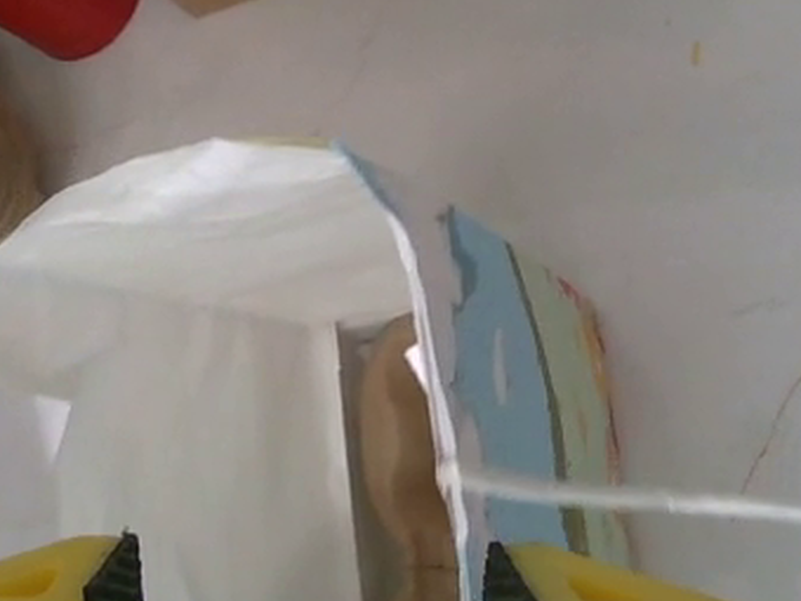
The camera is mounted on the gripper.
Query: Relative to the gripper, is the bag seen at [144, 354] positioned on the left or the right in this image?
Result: left
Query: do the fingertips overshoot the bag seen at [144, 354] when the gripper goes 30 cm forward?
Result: yes
